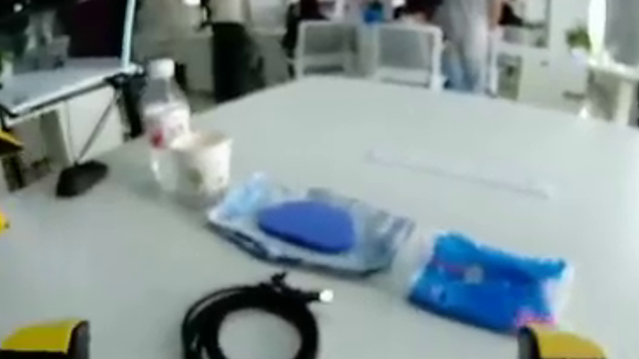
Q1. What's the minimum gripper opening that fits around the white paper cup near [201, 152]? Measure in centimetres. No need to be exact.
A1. 7 cm

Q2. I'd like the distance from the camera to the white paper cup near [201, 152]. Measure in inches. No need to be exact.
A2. 16 in

